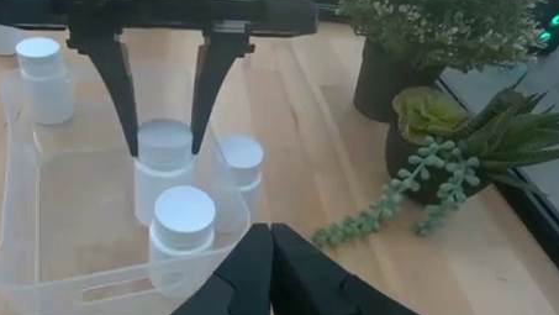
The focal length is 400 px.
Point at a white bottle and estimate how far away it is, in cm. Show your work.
Pixel: (42, 67)
Edges: (37, 37), (56, 123)
Size in the image = √((56 - 37)² + (123 - 37)²) = 88 px
True size ≈ 7.6 cm
Depth = focal length × true size / size in the image = 400 × 7.6 / 88 = 34.5 cm
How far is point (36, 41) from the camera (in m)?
0.353
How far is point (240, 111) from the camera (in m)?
0.441
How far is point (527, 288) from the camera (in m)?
0.317
